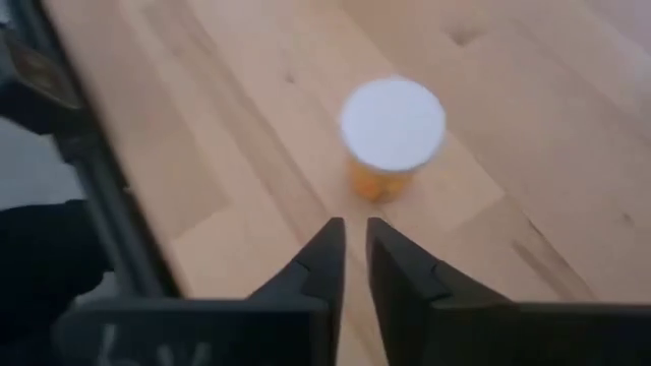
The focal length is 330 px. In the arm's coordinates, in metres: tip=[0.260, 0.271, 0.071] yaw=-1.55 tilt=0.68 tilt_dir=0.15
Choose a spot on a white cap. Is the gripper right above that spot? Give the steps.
White cap: pixel (392, 113)
Going straight down, the gripper lands at: (357, 260)
Error right in the picture ~ 0.016 m
Error up in the picture ~ 0.057 m
Picture right, in the arm's axes = (cos(yaw), sin(yaw)) = (cos(-1.55), sin(-1.55)) = (0.021, -1.000)
Picture up, in the arm's axes = (-sin(yaw), cos(yaw)) = (1.000, 0.021)
Move = error right * picture right + error up * picture up = 0.016 * (0.021, -1.000) + 0.057 * (1.000, 0.021) = (0.057, -0.015) m
Target = tip + move = (0.260, 0.271) + (0.057, -0.015) = (0.317, 0.256) m
Length of the move = sqrt(0.057**2 + (-0.015)**2) = 0.059 m
Lined up (within 0.02 m)? 0.059 >= 0.02, so no
